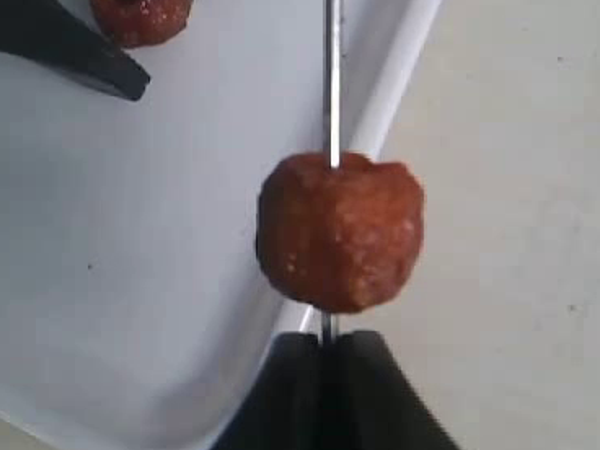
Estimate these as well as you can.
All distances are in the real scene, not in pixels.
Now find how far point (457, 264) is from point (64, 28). Around 10.2 centimeters
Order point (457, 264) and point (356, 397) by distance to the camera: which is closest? Point (356, 397)
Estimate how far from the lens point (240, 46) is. Around 20.2 centimeters
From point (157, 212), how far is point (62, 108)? Around 4.0 centimeters
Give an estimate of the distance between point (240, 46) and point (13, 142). Around 6.6 centimeters
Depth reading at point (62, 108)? Around 21.2 centimeters
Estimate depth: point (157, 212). Around 20.1 centimeters
